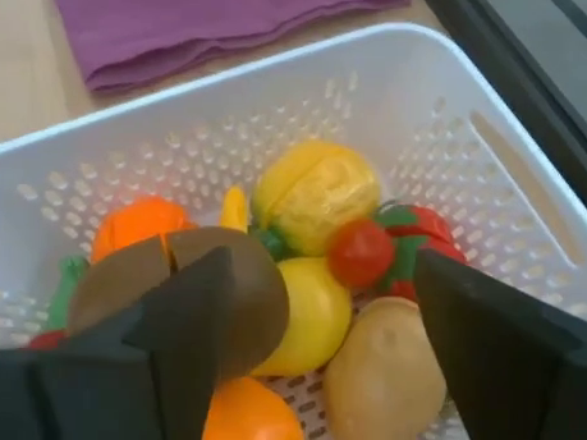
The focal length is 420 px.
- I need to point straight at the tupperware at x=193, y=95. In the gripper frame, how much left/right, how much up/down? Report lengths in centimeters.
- It's 4.1 cm to the left and 4.1 cm up.
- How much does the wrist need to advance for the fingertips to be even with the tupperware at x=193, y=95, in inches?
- Looks like 2.1 in.
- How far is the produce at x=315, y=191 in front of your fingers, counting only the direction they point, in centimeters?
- About 6.8 cm.
